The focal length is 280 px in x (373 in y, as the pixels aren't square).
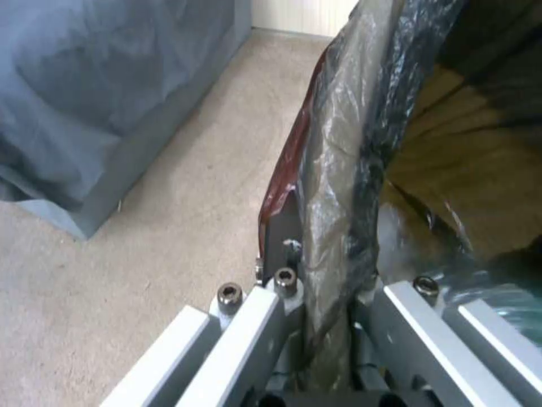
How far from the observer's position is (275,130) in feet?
2.270

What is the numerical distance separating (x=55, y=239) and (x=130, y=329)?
0.883 ft

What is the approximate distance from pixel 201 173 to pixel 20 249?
15.35 inches

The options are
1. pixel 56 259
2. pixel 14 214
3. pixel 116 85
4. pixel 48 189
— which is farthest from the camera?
pixel 14 214

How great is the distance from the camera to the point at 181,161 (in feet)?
2.196

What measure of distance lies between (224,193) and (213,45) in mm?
338

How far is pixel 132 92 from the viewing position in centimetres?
52.2

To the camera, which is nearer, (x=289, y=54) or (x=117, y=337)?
(x=117, y=337)

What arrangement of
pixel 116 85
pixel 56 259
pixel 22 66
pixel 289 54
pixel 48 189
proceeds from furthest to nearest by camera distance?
pixel 289 54 > pixel 56 259 > pixel 116 85 > pixel 48 189 > pixel 22 66

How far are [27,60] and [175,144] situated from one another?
34.4cm

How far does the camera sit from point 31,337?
0.468m

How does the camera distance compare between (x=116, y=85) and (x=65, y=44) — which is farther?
(x=116, y=85)

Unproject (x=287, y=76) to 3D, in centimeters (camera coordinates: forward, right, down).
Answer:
(81.3, 4.5, -28.4)

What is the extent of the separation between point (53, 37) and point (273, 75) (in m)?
0.544

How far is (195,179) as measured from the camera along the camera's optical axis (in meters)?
0.635

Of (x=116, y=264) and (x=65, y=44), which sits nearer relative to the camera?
(x=65, y=44)

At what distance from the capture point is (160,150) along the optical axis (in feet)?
2.287

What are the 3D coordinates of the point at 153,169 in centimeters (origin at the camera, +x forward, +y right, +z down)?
(66.4, -28.3, -6.6)

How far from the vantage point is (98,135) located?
0.456 metres

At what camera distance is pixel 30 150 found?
39.0cm

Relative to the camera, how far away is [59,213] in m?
0.534

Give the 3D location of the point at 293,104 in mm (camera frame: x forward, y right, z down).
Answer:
(739, 59, -203)

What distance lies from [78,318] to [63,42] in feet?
1.106
